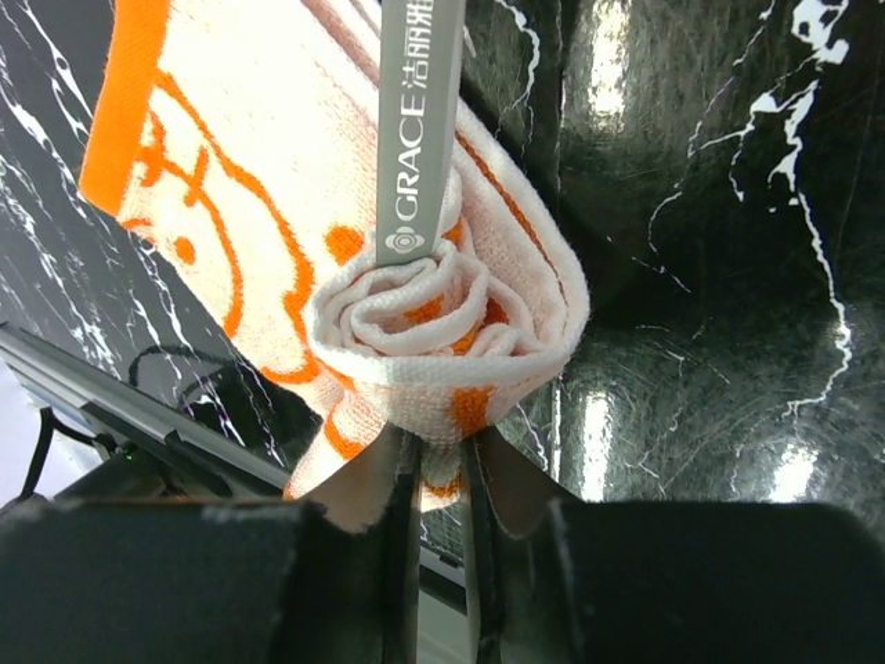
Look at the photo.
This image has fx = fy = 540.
> How far must I push the gripper forward so the fingertips line up with the towel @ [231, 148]?
5.9 cm.
> Work out how far left or right the towel is from the claw.
Left 6.0 cm.
> How far ahead of the fingertips is the grey label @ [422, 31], measured along the gripper's pointing direction?
1.0 cm.
> am I lined up on the grey label to within 5 cm
Write 1 for yes and 0 for no.
0
